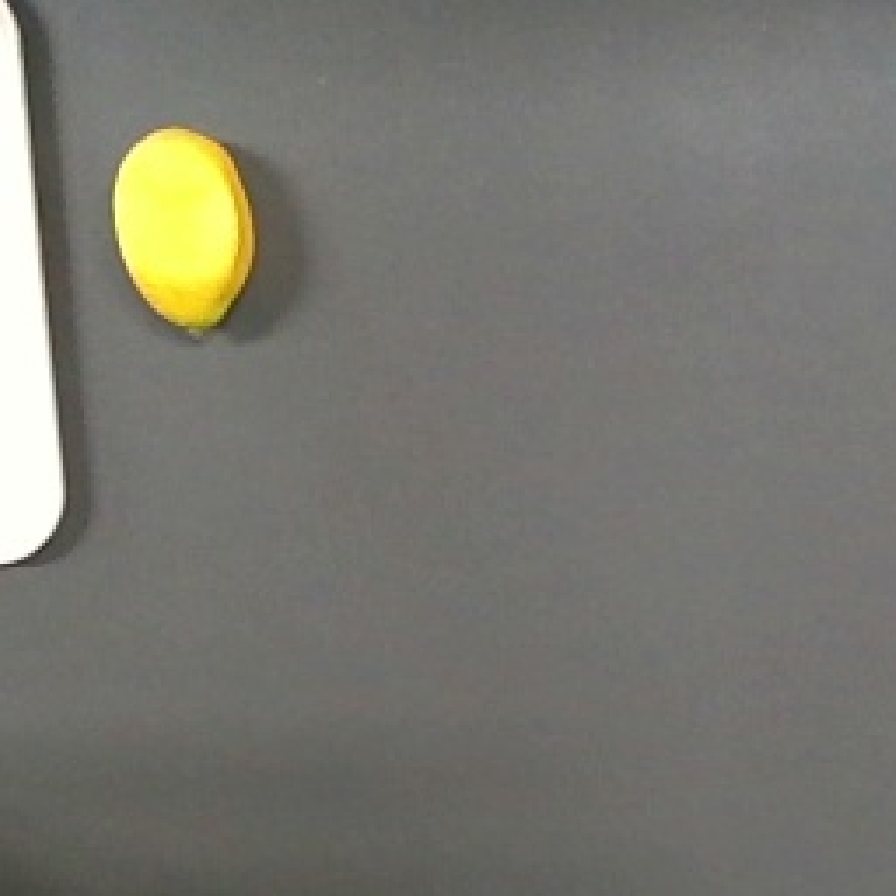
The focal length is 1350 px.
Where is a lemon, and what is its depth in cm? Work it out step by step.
Pixel: (176, 194)
Endpoints: (183, 131), (183, 327)
Span in pixels = 327 - 131 = 196 px
True span ≈ 8.3 cm
Distance from the camera = focal length · true span / span in pixels = 1350 · 8.3 / 196 = 57.2 cm
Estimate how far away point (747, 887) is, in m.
0.663
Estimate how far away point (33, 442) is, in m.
0.625
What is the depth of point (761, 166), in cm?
61.0
